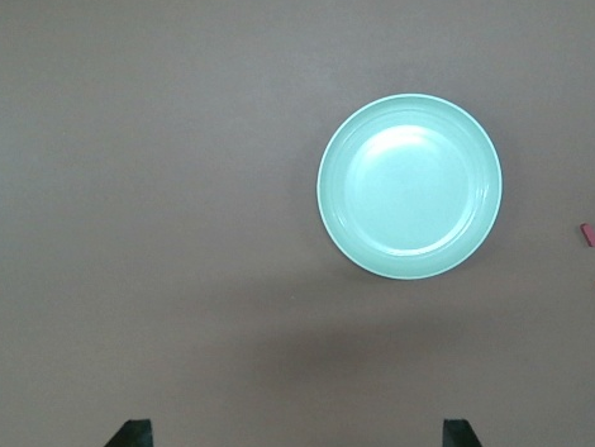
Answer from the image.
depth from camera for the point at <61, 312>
Estimated at 59.8 centimetres.

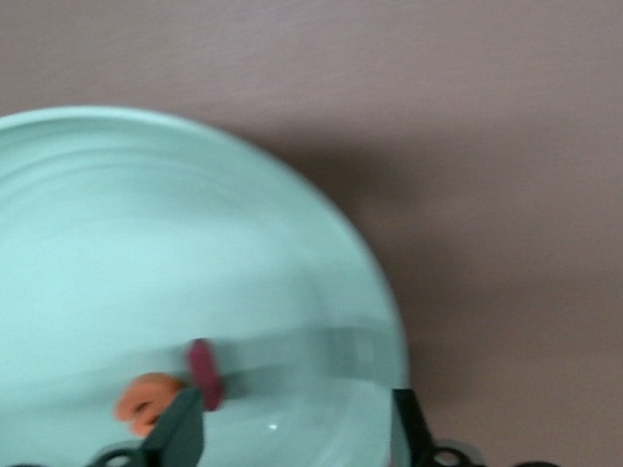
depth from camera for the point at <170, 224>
Estimated at 17.2 centimetres.

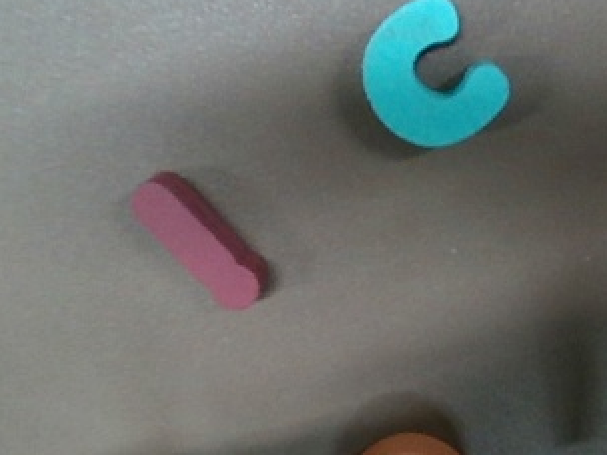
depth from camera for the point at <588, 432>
Estimated at 14.9 centimetres.

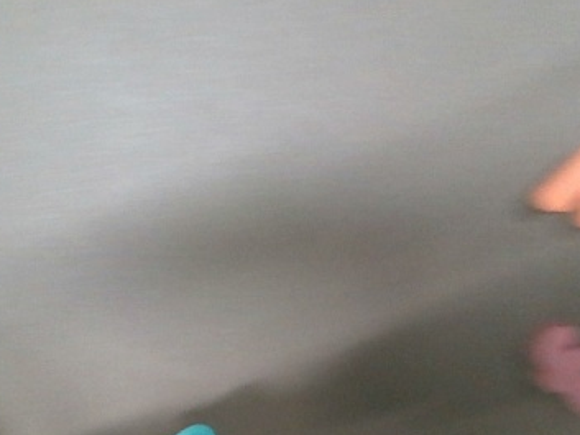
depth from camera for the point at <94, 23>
Estimated at 18.0 centimetres.

